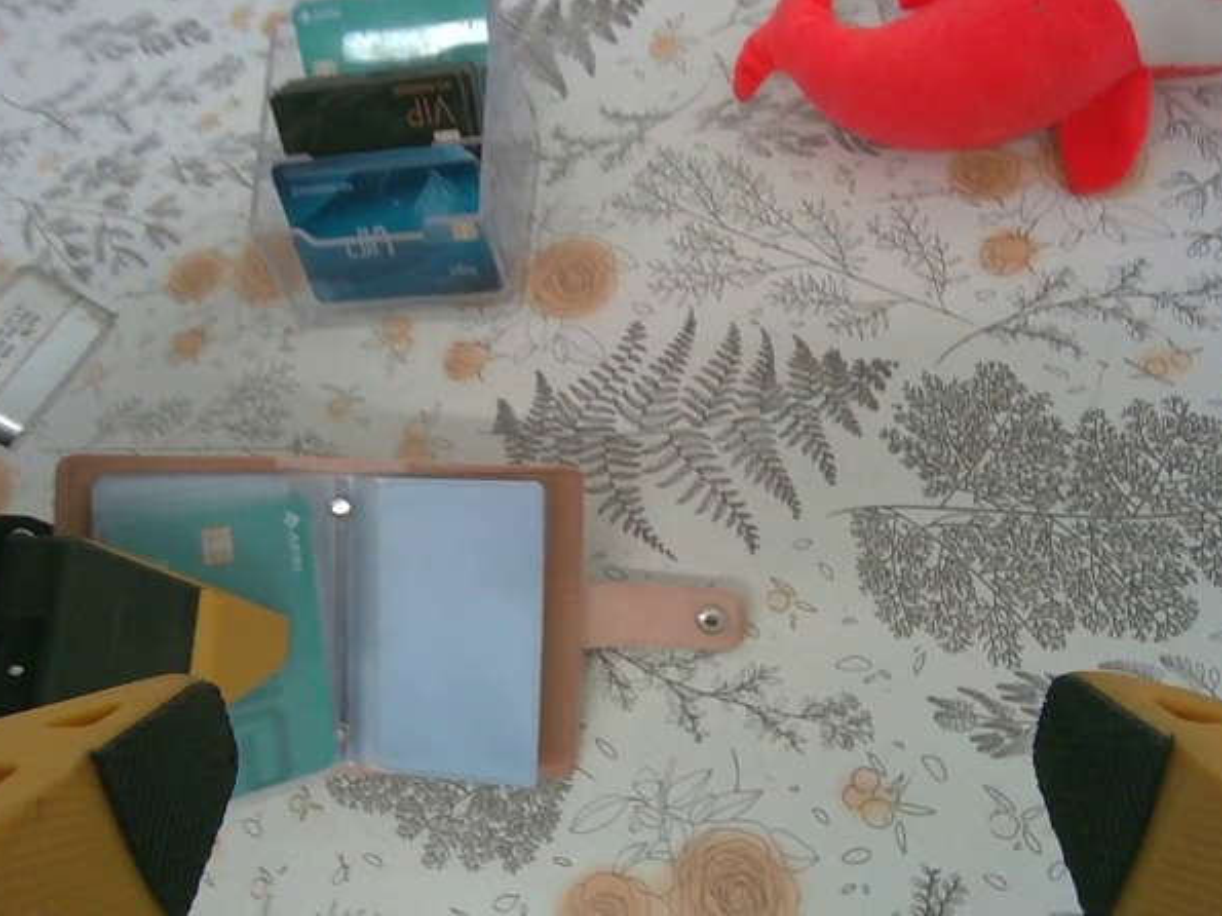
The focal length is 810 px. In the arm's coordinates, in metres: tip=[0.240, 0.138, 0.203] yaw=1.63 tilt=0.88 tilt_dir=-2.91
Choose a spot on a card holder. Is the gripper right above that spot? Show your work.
Card holder: pixel (461, 617)
Spot straight below the gripper: (755, 747)
Gap right in the image ≈ -0.086 m
Gap up in the image ≈ 0.038 m
Image right, in the arm's axes = (cos(yaw), sin(yaw)) = (cos(1.63), sin(1.63)) = (-0.059, 0.998)
Image up, in the arm's axes = (-sin(yaw), cos(yaw)) = (-0.998, -0.059)
Move = gap right × image right + gap up × image up = -0.086 × (-0.059, 0.998) + 0.038 × (-0.998, -0.059) = (-0.033, -0.088) m
New position = tip + move = (0.240, 0.138) + (-0.033, -0.088) = (0.207, 0.050) m
Distance to move = √((-0.033)² + (-0.088)²) = 0.094 m
Lined up (within 0.02 m)? 0.094 ≥ 0.02, so no
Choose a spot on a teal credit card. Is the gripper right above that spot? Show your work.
Teal credit card: pixel (374, 31)
Spot straight below the gripper: (755, 747)
Gap right in the image ≈ -0.136 m
Gap up in the image ≈ 0.278 m
Image right, in the arm's axes = (cos(yaw), sin(yaw)) = (cos(1.63), sin(1.63)) = (-0.059, 0.998)
Image up, in the arm's axes = (-sin(yaw), cos(yaw)) = (-0.998, -0.059)
Move = gap right × image right + gap up × image up = -0.136 × (-0.059, 0.998) + 0.278 × (-0.998, -0.059) = (-0.269, -0.152) m
New position = tip + move = (0.240, 0.138) + (-0.269, -0.152) = (-0.029, -0.014) m
Distance to move = √((-0.269)² + (-0.152)²) = 0.309 m
Lined up (within 0.02 m)? 0.309 ≥ 0.02, so no
